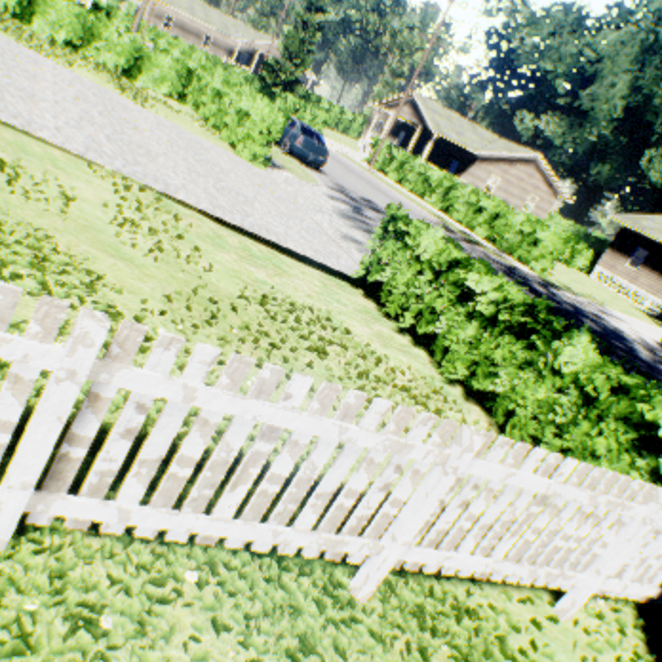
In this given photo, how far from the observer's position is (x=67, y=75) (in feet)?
54.4

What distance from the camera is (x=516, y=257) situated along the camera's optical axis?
32.5 m

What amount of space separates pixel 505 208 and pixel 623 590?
30.1m

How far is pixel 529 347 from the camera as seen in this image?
8959 millimetres

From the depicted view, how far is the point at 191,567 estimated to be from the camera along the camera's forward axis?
3.66 meters

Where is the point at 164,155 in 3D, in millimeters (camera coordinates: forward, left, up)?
(13851, 3881, 4117)

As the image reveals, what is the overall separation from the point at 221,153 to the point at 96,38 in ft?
37.0

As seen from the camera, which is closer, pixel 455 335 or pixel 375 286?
pixel 455 335

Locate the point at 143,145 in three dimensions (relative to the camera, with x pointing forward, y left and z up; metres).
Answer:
(13.50, 4.27, 4.24)

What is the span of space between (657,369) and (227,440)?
2118 cm

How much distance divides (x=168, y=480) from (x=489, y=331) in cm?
738

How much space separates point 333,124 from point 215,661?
7466 cm

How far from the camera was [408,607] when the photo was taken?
4682mm

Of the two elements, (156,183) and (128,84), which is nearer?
(156,183)

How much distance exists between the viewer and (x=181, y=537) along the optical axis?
352 cm

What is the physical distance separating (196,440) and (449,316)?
772 cm

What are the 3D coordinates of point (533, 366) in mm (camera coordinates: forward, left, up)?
(8805, -2869, -475)

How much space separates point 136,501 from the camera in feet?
10.7

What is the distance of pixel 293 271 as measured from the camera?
11.7 metres

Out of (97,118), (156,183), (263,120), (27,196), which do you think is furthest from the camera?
(263,120)

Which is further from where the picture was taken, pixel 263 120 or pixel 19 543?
pixel 263 120

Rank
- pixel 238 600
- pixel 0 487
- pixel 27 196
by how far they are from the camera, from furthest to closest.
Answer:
pixel 27 196
pixel 238 600
pixel 0 487

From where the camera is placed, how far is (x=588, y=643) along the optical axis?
551cm
